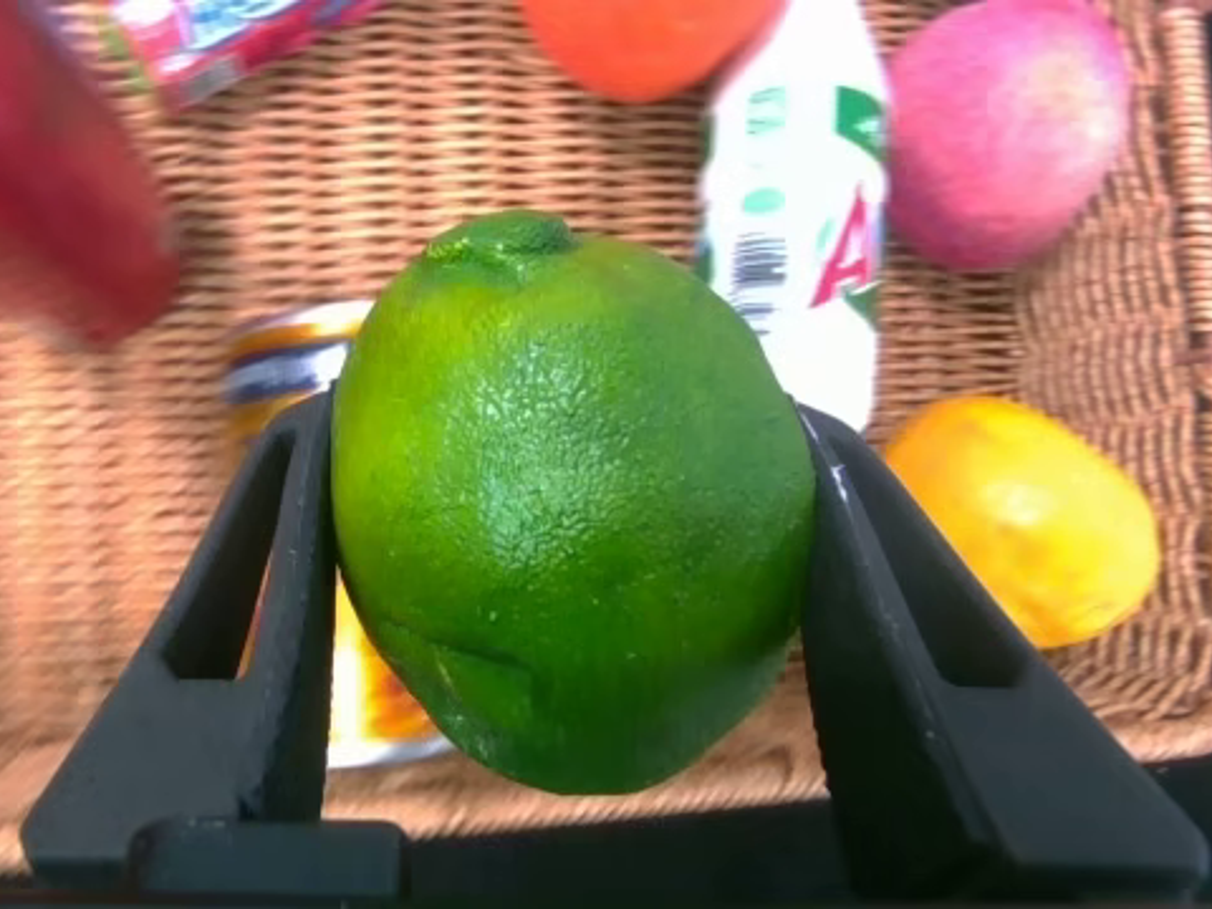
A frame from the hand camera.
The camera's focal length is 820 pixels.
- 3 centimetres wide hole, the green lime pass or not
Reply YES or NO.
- NO
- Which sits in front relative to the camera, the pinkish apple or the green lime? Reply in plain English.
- The closer one is the green lime.
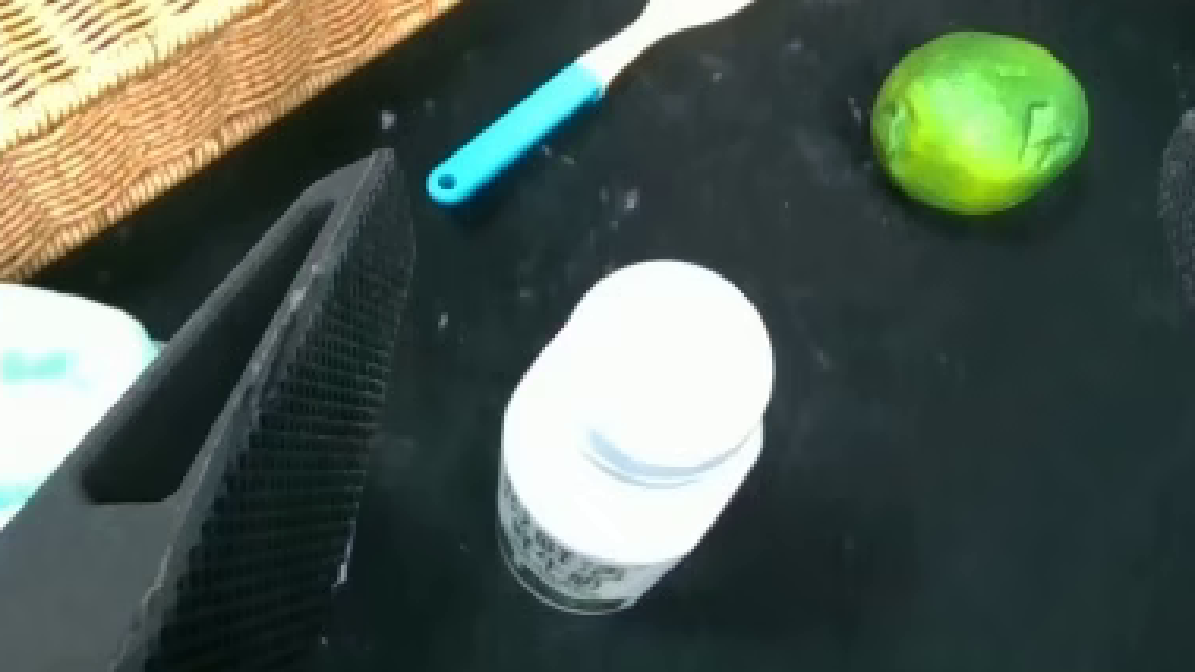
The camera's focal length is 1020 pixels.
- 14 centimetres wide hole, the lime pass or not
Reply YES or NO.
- YES
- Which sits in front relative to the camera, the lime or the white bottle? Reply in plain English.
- The closer one is the white bottle.
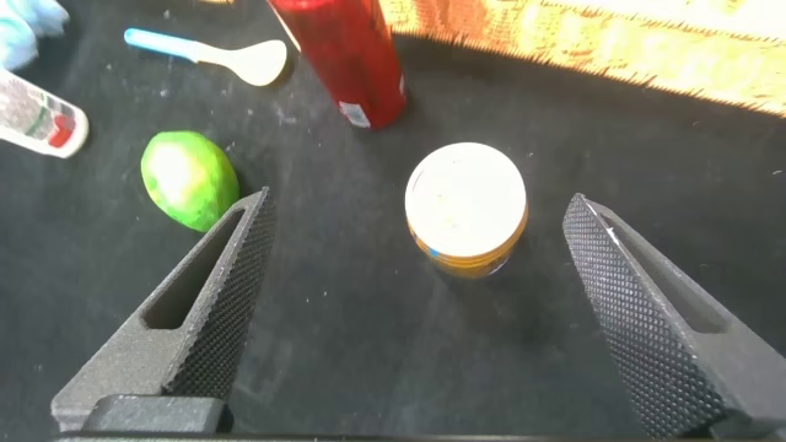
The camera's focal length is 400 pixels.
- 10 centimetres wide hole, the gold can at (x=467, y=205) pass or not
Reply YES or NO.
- YES
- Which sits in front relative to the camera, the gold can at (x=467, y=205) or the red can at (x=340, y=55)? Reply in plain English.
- The closer one is the gold can.
